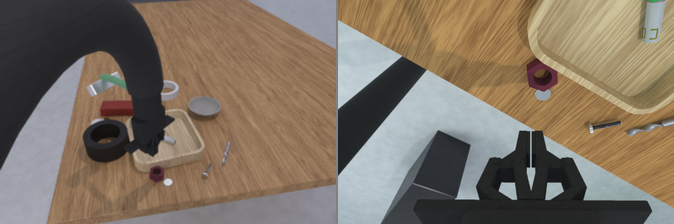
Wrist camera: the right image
Tell the distance of the fingers tips to the coin. Measure in centimeters. Answer in JSON. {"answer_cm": 9.9}
does the gripper need to shift right to line up with the tray
Answer in JSON. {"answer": true}
my fingertips and the drill bit, less than 43 centimetres apart? Answer in JSON. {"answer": true}
Can you see if the bolt is left of the fingertips? Answer in JSON. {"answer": false}
can u tell if the battery is left or right of gripper
Answer in JSON. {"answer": "right"}
Along the gripper's pointing direction, how far is the fingertip plane from the bolt, in centimeters? Answer in JSON. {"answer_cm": 9.1}
How far does the hand need to go straight ahead to be even with the nut, in centimeters? Answer in JSON. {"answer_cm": 8.8}
